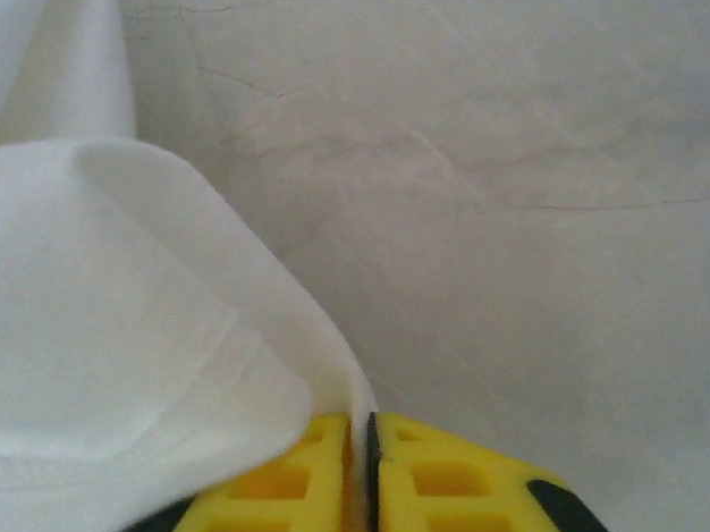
<question>Roughly how far is the surface at 543,345 from the surface at 15,381 in the actual scene in cm? Tell me briefly.</question>
<answer>It comes to 10.8 centimeters.</answer>
<question>Can you tell me which is farther away, the surface at 591,429 or the surface at 180,449? Tell me briefly.</question>
<answer>The surface at 591,429 is more distant.</answer>
<question>Estimate the true distance between the surface at 329,259 and the surface at 631,239. Give it in cm. Tell me briefly.</question>
<answer>Looks like 7.3 centimeters.</answer>
<question>Roughly how far is the surface at 591,429 from the surface at 180,449 in the actual scene in cm? Tell me briefly.</question>
<answer>Around 9.3 centimeters, point to point.</answer>
